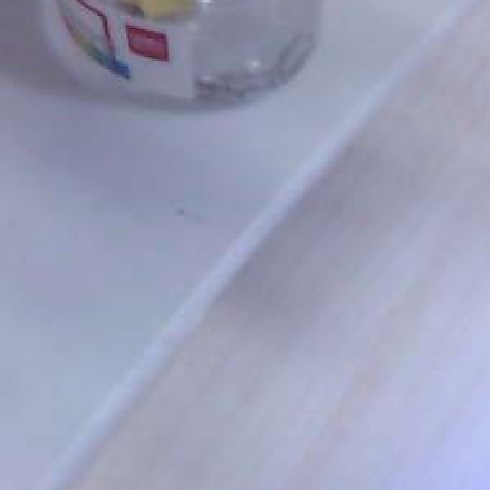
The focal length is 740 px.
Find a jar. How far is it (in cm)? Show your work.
Position in the image: (186, 12)
Edges: (59, 22), (318, 22)
Size in pixels = 318 - 59 = 259 px
True size ≈ 9.5 cm
Distance = focal length * true size / size in pixels = 740 * 9.5 / 259 = 27.1 cm
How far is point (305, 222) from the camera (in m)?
0.33
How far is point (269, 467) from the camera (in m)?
0.29
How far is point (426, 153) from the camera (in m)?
0.35
